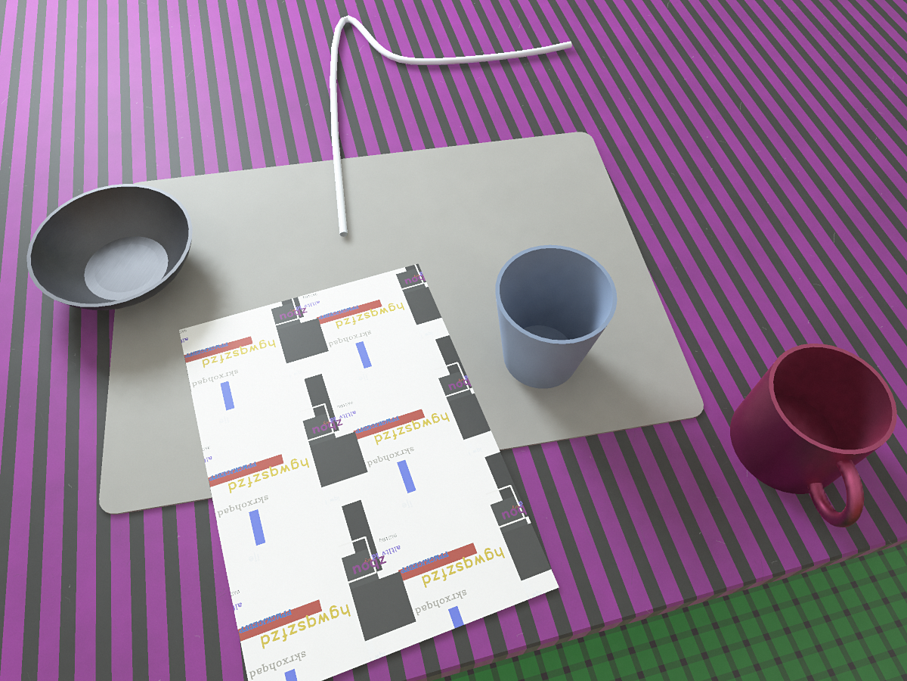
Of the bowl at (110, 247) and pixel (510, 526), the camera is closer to pixel (510, 526).
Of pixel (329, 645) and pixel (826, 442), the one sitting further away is pixel (826, 442).
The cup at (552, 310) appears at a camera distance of 57.1 cm.
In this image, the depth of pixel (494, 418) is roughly 54.4 cm.
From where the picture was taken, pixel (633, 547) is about 49.5 cm away.
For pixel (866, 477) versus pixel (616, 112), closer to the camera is pixel (866, 477).
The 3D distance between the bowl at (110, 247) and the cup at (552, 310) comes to 39.3 cm.
